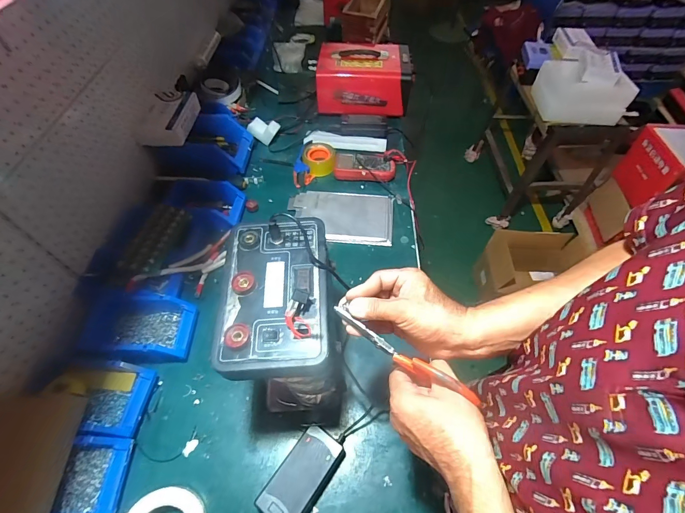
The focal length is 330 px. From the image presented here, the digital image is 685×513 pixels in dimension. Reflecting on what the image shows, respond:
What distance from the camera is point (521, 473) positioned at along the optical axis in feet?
0.840

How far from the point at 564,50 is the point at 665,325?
1843mm

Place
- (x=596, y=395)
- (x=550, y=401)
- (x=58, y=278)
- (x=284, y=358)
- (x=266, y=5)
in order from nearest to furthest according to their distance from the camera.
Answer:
(x=596, y=395)
(x=550, y=401)
(x=284, y=358)
(x=58, y=278)
(x=266, y=5)

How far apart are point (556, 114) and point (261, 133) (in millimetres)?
1233

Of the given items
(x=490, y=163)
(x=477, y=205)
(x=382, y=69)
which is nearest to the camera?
(x=382, y=69)

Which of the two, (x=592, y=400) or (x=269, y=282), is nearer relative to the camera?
(x=592, y=400)

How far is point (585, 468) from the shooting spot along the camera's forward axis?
7.72 inches

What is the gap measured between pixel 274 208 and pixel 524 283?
1.135 meters

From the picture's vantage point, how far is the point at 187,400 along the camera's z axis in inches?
25.16

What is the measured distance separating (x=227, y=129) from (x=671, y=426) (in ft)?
3.566

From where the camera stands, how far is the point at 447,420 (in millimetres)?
317

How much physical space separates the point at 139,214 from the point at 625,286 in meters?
0.831

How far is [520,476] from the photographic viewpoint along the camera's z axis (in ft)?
0.838

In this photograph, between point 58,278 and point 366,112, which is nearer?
point 58,278

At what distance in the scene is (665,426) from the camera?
157 millimetres

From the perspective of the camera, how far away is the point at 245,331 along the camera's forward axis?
41.1cm

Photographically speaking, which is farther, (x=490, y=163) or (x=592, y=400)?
(x=490, y=163)

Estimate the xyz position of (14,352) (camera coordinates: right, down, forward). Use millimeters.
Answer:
(-547, 160, 559)

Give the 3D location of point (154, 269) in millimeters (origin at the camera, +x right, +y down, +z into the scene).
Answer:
(-400, 28, 712)

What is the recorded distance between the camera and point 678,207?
28.7 cm

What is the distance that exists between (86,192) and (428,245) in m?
1.411

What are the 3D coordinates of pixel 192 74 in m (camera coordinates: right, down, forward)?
(-0.494, -0.600, 1.104)

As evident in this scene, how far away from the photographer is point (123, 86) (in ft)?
2.635
